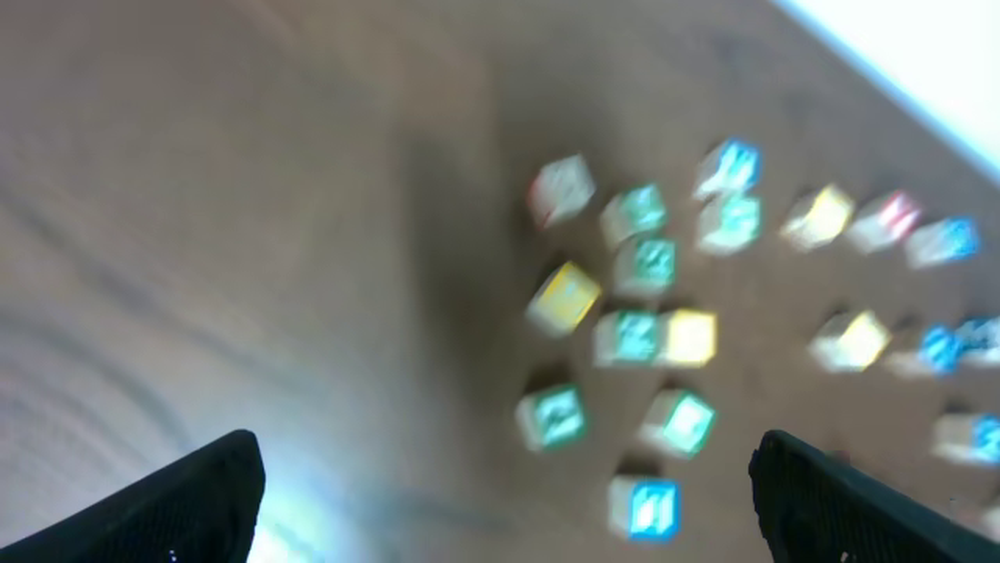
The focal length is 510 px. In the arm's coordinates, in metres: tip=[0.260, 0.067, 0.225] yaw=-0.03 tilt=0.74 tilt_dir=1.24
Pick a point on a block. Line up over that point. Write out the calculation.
Block: pixel (564, 299)
Going straight down, the gripper lands at: (402, 422)
Error right in the image ~ 0.097 m
Error up in the image ~ 0.077 m
Image right, in the arm's axes = (cos(yaw), sin(yaw)) = (cos(-0.03), sin(-0.03)) = (1.000, -0.030)
Image up, in the arm's axes = (-sin(yaw), cos(yaw)) = (0.030, 1.000)
Move = error right * image right + error up * image up = 0.097 * (1.000, -0.030) + 0.077 * (0.030, 1.000) = (0.099, 0.074) m
New position = tip + move = (0.260, 0.067) + (0.099, 0.074) = (0.359, 0.141) m
Distance to move = sqrt(0.099**2 + 0.074**2) = 0.124 m
Lined up before moving (within 0.02 m)? 0.124 >= 0.02, so no
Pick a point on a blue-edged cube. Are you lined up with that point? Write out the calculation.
Blue-edged cube: pixel (644, 499)
Going straight down, the gripper lands at: (402, 422)
Error right in the image ~ 0.146 m
Error up in the image ~ -0.046 m
Image right, in the arm's axes = (cos(yaw), sin(yaw)) = (cos(-0.03), sin(-0.03)) = (1.000, -0.030)
Image up, in the arm's axes = (-sin(yaw), cos(yaw)) = (0.030, 1.000)
Move = error right * image right + error up * image up = 0.146 * (1.000, -0.030) + (-0.046) * (0.030, 1.000) = (0.145, -0.050) m
New position = tip + move = (0.260, 0.067) + (0.145, -0.050) = (0.405, 0.017) m
Distance to move = sqrt(0.145**2 + (-0.050)**2) = 0.153 m
Lined up (within 0.02 m)? 0.153 >= 0.02, so no
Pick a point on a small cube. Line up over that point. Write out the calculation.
Small cube: pixel (730, 166)
Going straight down, the gripper lands at: (402, 422)
Error right in the image ~ 0.231 m
Error up in the image ~ 0.187 m
Image right, in the arm's axes = (cos(yaw), sin(yaw)) = (cos(-0.03), sin(-0.03)) = (1.000, -0.030)
Image up, in the arm's axes = (-sin(yaw), cos(yaw)) = (0.030, 1.000)
Move = error right * image right + error up * image up = 0.231 * (1.000, -0.030) + 0.187 * (0.030, 1.000) = (0.237, 0.180) m
New position = tip + move = (0.260, 0.067) + (0.237, 0.180) = (0.497, 0.247) m
Distance to move = sqrt(0.237**2 + 0.180**2) = 0.298 m
Lined up before moving (within 0.02 m)? 0.298 >= 0.02, so no
